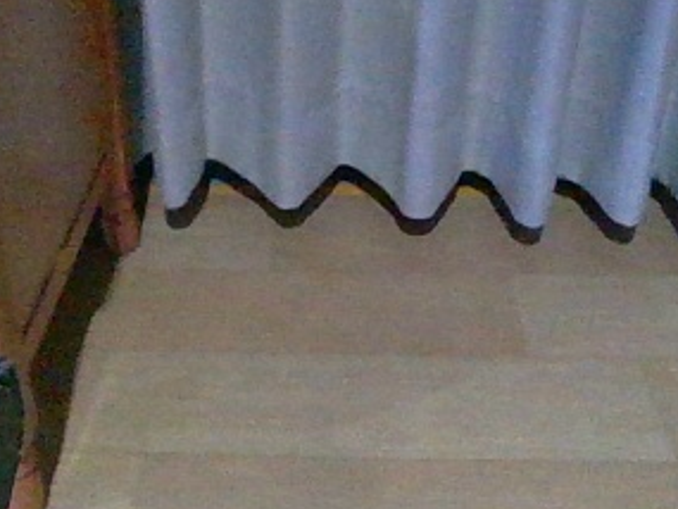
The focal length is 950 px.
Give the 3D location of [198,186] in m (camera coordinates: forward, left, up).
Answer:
(1.120, 0.166, 0.081)

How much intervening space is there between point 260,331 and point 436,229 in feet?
0.84

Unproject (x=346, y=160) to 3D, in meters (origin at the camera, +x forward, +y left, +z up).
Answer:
(1.045, -0.008, 0.105)

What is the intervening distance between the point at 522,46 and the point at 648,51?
120 millimetres

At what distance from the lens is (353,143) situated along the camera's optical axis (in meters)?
1.02

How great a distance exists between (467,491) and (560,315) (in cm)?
25.3

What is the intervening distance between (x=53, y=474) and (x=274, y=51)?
45.6cm

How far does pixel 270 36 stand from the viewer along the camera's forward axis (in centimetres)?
94.8

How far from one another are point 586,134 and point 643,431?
33.4cm

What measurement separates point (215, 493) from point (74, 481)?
0.11m

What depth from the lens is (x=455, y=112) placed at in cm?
98.0

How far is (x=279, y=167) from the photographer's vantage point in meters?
1.02

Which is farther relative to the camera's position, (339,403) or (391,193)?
(391,193)

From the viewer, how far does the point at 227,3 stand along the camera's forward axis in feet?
3.06

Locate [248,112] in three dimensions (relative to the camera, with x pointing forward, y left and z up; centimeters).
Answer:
(100.6, 9.7, 15.2)

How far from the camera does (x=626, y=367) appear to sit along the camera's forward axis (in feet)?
2.96

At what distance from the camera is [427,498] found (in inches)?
30.33

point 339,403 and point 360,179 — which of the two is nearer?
point 339,403

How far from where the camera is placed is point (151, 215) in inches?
43.21

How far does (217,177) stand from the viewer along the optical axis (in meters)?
1.13

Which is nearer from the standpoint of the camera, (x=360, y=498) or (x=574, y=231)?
(x=360, y=498)
